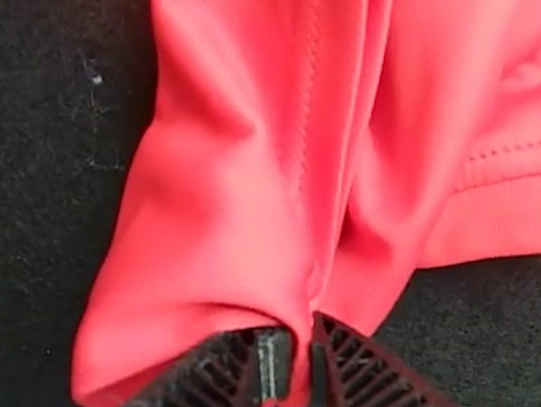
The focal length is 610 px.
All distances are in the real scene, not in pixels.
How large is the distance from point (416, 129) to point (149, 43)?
85 millimetres

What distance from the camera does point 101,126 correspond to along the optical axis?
18.6 cm

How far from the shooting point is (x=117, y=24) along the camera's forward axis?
18.1 cm

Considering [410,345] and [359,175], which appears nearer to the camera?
[359,175]

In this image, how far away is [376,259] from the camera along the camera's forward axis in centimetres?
14.9

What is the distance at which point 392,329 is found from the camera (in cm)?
19.3

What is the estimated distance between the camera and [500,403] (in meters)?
0.195

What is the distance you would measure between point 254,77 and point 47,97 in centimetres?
7.5

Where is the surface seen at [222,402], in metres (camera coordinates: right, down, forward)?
(-0.008, 0.033, 0.102)

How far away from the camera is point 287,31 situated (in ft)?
0.453

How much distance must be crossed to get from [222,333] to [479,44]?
0.085m

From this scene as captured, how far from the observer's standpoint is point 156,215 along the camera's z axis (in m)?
0.142

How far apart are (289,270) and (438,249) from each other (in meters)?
0.046

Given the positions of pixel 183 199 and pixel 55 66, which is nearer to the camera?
pixel 183 199

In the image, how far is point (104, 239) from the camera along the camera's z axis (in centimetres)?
19.3

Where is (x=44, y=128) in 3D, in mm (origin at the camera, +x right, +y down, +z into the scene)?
(-66, -22, 187)

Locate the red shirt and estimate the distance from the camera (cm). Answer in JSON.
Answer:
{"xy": [347, 114], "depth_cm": 13.6}
